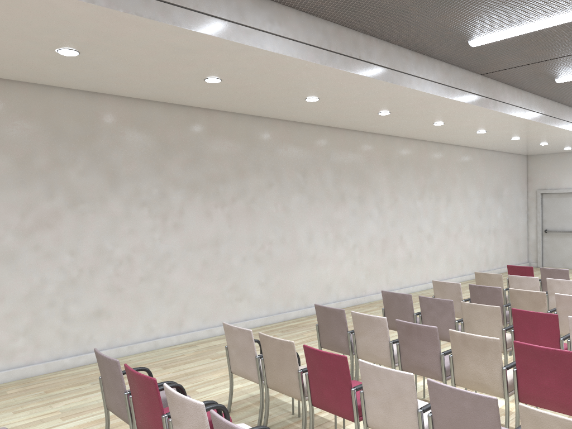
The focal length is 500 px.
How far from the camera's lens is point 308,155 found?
9088mm

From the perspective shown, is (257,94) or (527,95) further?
(527,95)

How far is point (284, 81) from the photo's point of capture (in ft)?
19.7

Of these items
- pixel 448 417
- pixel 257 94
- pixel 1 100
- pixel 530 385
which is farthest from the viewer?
pixel 257 94

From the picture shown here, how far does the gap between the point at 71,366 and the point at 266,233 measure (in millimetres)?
3600

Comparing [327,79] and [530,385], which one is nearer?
[530,385]

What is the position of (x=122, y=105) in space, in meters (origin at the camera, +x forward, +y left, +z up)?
(6.71, 2.21, 1.49)

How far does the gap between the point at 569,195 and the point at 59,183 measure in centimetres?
1421

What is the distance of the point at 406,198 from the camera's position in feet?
36.7

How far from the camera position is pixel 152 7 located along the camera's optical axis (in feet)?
13.2

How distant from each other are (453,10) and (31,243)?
17.9ft

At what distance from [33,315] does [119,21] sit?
3786mm

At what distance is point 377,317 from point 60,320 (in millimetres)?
3946

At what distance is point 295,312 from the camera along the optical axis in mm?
8783

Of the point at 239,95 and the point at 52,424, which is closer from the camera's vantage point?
the point at 52,424

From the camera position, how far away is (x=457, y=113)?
8242mm

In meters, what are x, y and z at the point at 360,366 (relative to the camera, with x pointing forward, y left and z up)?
(3.49, -0.52, -1.06)

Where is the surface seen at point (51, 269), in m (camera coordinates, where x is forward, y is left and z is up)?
(6.10, 2.88, -0.67)

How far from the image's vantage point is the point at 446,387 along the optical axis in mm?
2958

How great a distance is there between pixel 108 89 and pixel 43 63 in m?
1.16

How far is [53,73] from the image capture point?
5.51 meters

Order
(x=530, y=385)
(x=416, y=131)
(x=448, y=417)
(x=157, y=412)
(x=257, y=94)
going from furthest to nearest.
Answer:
(x=416, y=131) > (x=257, y=94) > (x=530, y=385) > (x=157, y=412) > (x=448, y=417)

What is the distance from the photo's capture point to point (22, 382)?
570cm
